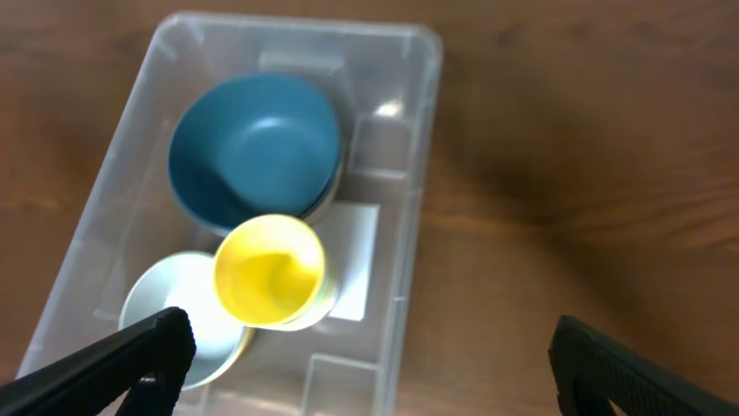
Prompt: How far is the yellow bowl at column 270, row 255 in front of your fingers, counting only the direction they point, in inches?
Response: About 6.6 inches.

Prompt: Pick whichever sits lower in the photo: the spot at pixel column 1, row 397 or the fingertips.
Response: The spot at pixel column 1, row 397 is lower in the photo.

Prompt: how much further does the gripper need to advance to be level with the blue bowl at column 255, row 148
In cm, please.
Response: Close to 32.8 centimetres.

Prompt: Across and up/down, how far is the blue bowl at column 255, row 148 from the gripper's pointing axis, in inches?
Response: The in-plane displacement from the gripper axis to the blue bowl at column 255, row 148 amounts to 4.9 inches left and 1.6 inches down.

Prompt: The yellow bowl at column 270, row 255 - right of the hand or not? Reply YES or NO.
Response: NO

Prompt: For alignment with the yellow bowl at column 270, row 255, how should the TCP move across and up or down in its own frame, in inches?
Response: Move the gripper 2.9 inches left and 3.1 inches down.

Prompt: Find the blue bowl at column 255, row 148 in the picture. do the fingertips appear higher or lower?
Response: The fingertips are lower in the picture.

